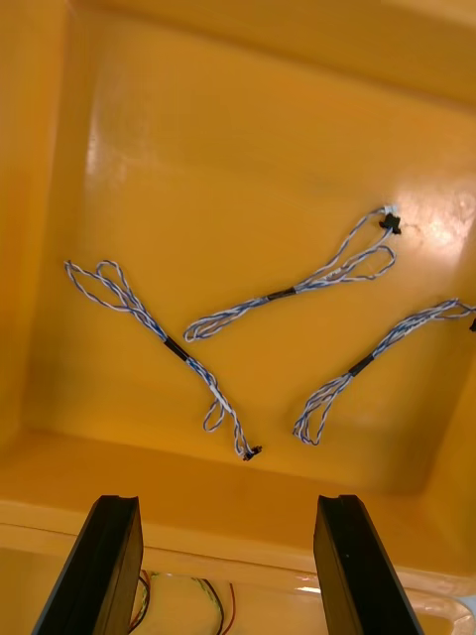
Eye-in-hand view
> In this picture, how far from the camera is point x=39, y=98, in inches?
8.5 inches.
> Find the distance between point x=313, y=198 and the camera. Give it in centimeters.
24.3 centimeters.
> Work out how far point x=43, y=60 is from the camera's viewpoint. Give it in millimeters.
211 millimeters.
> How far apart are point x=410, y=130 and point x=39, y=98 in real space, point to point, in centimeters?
21.7 centimeters.
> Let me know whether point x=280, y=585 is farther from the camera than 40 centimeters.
No.
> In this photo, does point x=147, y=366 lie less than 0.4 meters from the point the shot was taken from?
Yes.
